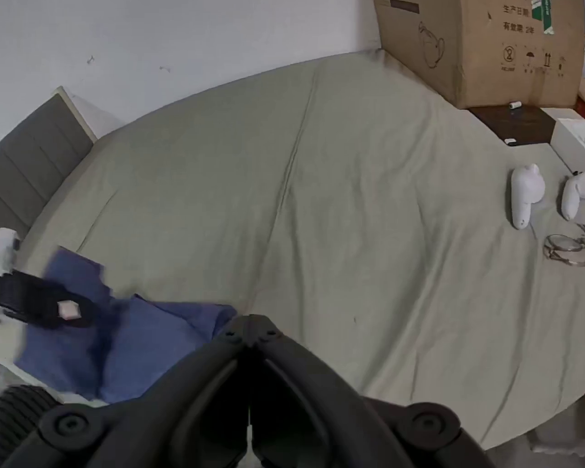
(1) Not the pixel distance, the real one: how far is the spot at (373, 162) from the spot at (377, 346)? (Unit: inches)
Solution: 11.8 inches.
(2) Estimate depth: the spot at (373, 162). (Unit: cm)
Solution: 43.2 centimeters.
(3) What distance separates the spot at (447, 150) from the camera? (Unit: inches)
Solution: 16.3 inches.
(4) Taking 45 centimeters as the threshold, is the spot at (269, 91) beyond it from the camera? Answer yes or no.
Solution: Yes.
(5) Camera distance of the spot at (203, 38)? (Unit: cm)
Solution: 79.9 centimeters.
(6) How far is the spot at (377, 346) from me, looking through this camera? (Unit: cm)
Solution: 25.9 centimeters.
